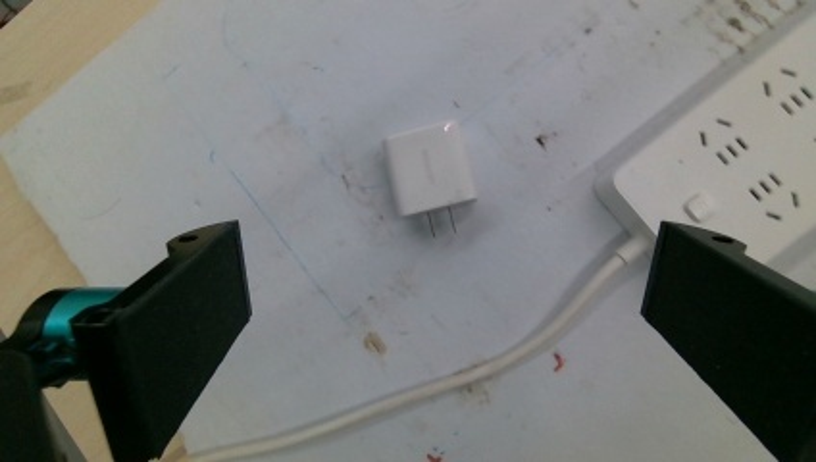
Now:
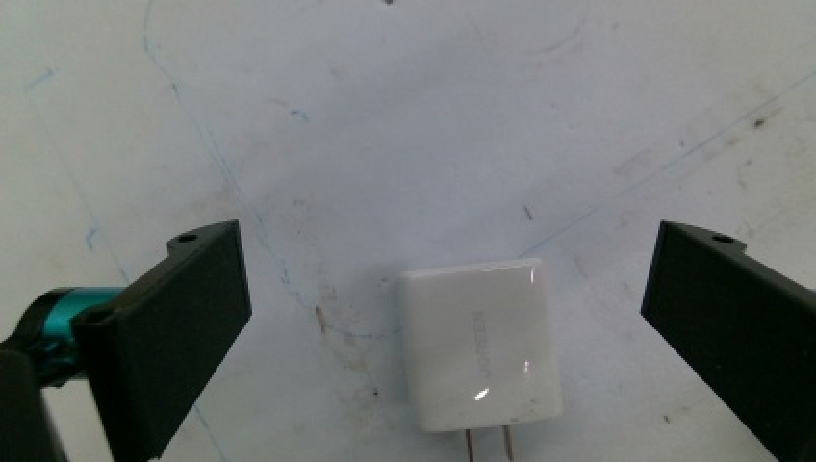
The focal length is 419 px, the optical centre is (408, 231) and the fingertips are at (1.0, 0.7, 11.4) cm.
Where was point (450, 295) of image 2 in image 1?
[408, 144]
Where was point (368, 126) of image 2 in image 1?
[358, 68]
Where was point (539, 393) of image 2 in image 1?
[461, 186]
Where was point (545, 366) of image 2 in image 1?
[462, 171]
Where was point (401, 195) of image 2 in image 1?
[381, 105]
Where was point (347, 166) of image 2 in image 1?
[349, 93]
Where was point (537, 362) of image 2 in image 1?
[458, 170]
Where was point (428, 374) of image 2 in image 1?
[401, 186]
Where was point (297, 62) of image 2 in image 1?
[313, 38]
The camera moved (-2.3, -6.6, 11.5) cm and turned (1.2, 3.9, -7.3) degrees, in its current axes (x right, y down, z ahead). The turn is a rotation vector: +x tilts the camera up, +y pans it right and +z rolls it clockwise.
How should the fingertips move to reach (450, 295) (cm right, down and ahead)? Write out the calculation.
Match in image 1: (408, 144)
Lens distortion: small
Corrected for the turn = (408, 144) rotated by (-1.2, -3.9, 7.3) degrees = (390, 152)
Parallax in y = 152 - 295 = -143 px
Pixels from centre = 152 - 231 = -79 px
Depth = (focal length * move down - pixels from centre * move ahead) / parallax = (419 * (-6.6) - (-79) * 11.5) / (-143) = (-2765.4 - (-908.5)) / (-143) = -1856.9 / (-143) = 13.0 cm
Right of the camera = (x - centre x) * depth / focal length = (450 - 408) * 13.0 / 419 = 1.3 cm
Down from the camera = (y - centre y) * depth / focal length = (295 - 231) * 13.0 / 419 = 2.0 cm
Offset = (right, down, depth) - fingertips = (1.3, 2.0, 13.0) - (1.0, 0.7, 11.4) = (0.3, 1.3, 1.6) cm
If I closed now, would that point be between the fingertips? maybe
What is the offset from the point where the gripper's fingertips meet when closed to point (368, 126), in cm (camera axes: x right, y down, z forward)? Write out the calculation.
Match in image 1: (358, 68)
Lens distortion: small
Corrected for the turn = (358, 68) rotated by (-1.2, -3.9, 7.3) degrees = (350, 70)
Parallax in y = 70 - 126 = -56 px
Pixels from centre = 70 - 231 = -161 px
Depth = (focal length * move down - pixels from centre * move ahead) / parallax = (419 * (-6.6) - (-161) * 11.5) / (-56) = (-2765.4 - (-1851.5)) / (-56) = -913.9 / (-56) = 16.3 cm
Right of the camera = (x - centre x) * depth / focal length = (368 - 408) * 16.3 / 419 = -1.6 cm
Down from the camera = (y - centre y) * depth / focal length = (126 - 231) * 16.3 / 419 = -4.1 cm
Offset = (right, down, depth) - fingertips = (-1.6, -4.1, 16.3) - (1.0, 0.7, 11.4) = (-2.6, -4.8, 4.9) cm
If I closed now, would that point be between the fingertips? no
